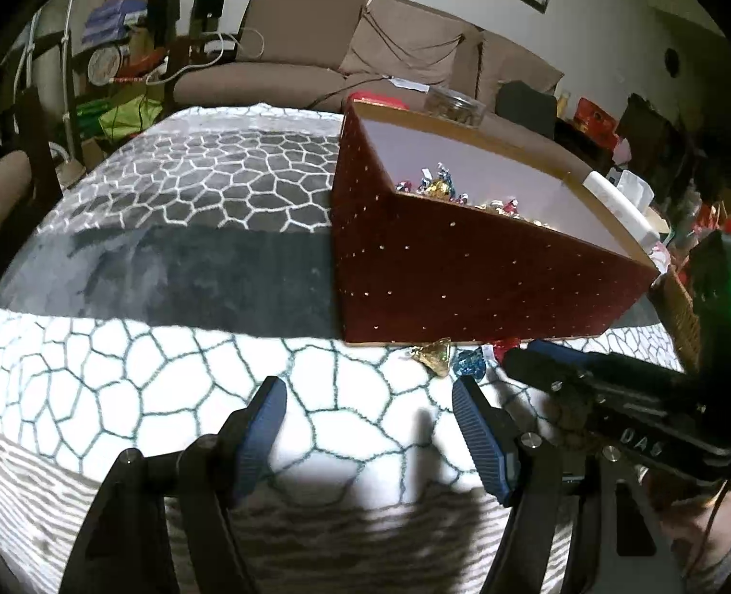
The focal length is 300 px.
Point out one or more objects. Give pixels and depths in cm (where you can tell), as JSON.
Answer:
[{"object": "brown sofa", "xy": [323, 46]}, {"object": "dark red box", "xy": [467, 272], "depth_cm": 11.9}, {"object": "glass jar", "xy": [455, 106]}, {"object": "blanket", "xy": [179, 368], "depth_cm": 12.2}]

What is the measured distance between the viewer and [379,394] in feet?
0.457

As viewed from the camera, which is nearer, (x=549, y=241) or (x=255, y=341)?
(x=549, y=241)

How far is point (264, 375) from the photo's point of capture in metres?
0.132

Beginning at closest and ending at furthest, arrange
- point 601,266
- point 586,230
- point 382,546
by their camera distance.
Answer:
point 382,546
point 601,266
point 586,230

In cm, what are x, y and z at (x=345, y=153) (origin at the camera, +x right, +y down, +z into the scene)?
(-1.3, -9.2, 17.6)

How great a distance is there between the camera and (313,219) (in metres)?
0.220

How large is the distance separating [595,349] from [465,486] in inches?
7.03

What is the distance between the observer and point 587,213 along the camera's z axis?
0.223m

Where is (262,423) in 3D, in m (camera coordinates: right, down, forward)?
(-0.033, 0.041, 0.085)

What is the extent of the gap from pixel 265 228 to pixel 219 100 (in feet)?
2.785

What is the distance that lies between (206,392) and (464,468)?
0.419ft

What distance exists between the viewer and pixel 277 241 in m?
0.196

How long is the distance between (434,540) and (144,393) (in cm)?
14.9

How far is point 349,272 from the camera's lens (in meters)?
0.139

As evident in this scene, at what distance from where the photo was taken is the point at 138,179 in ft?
0.716

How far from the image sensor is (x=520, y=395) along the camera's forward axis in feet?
0.508
